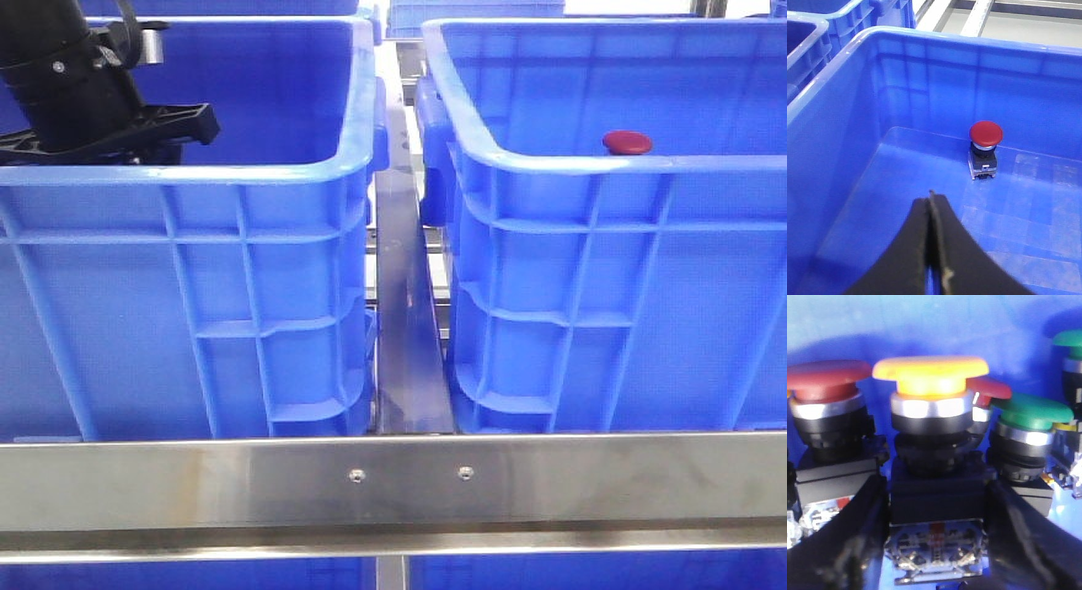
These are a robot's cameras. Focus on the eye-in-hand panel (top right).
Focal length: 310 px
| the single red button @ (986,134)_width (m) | 0.04 |
